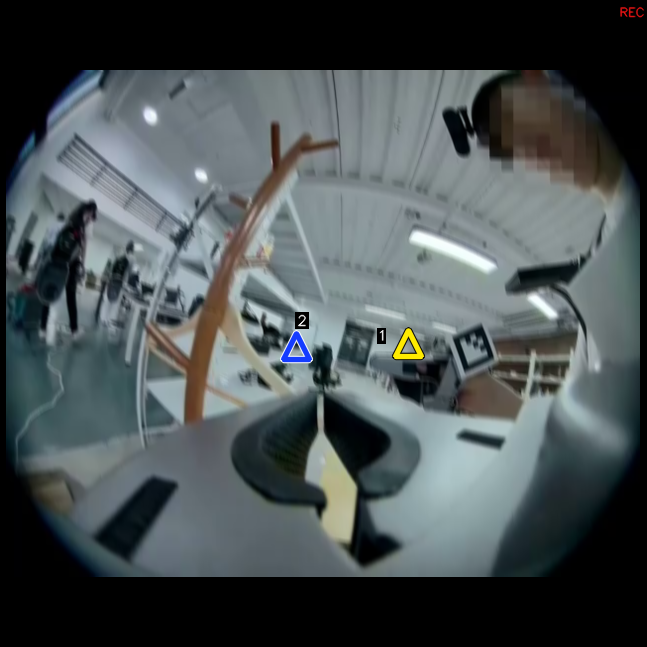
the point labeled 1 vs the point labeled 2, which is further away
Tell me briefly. The point labeled 1, it's more distant.
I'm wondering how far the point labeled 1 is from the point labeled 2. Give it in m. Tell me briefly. Around 4.12 m.
